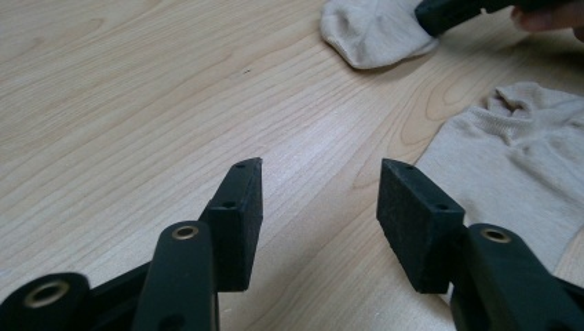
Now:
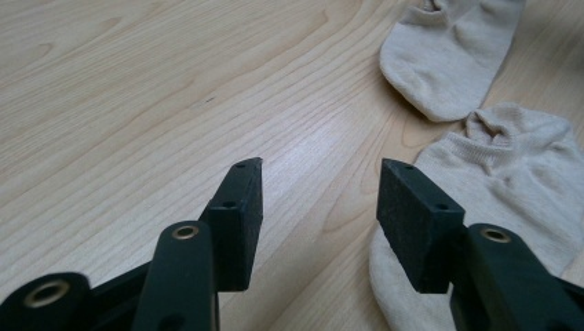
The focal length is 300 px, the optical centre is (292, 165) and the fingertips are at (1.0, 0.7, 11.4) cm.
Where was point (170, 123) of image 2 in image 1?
[211, 90]
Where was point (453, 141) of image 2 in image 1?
[475, 113]
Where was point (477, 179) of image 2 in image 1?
[497, 149]
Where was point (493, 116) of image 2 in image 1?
[514, 93]
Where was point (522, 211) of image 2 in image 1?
[540, 177]
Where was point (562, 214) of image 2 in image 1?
[578, 180]
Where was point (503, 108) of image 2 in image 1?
[523, 87]
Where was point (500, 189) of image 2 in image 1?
[519, 158]
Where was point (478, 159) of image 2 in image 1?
[498, 130]
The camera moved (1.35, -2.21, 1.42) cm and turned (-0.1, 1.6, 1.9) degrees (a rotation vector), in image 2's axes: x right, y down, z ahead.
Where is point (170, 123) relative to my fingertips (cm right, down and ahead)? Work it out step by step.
Same point in image 1: (211, 90)
Lens distortion: small
Without the rotation = (211, 90) rotated by (0.1, -1.6, -1.9) degrees = (199, 92)
Shift in y = 92 − 123 = -31 px
Pixels from centre = 92 − 165 = -73 px
Depth = (focal length × move down − pixels from centre × move ahead) / shift = (300 × (-2.21) − (-73) × 1.42) / (-31) = (-663 − (-103.66)) / (-31) = -559.34 / (-31) = 18.0 cm
Right of the camera = (x − centre x) × depth / focal length = (170 − 292) × 18.0 / 300 = -7.3 cm
Down from the camera = (y − centre y) × depth / focal length = (123 − 165) × 18.0 / 300 = -2.5 cm
Offset = (right, down, depth) − fingertips = (-7.3, -2.5, 18.0) − (1.0, 0.7, 11.4) = (-8.3, -3.2, 6.6) cm
Is that point where the fingertips would close? no
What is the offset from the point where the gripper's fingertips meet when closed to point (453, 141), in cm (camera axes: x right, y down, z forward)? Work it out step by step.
Same point in image 1: (475, 113)
Lens distortion: small
Without the rotation = (475, 113) rotated by (0.1, -1.6, -1.9) degrees = (462, 108)
Shift in y = 108 − 141 = -33 px
Pixels from centre = 108 − 165 = -57 px
Depth = (focal length × move down − pixels from centre × move ahead) / shift = (300 × (-2.21) − (-57) × 1.42) / (-33) = (-663 − (-80.94)) / (-33) = -582.06 / (-33) = 17.6 cm
Right of the camera ≈ 9.6 cm
Down from the camera ≈ -1.4 cm
Offset = (right, down, depth) − fingertips = (9.6, -1.4, 17.6) − (1.0, 0.7, 11.4) = (8.6, -2.1, 6.2) cm
Is that point where the fingertips would close? no
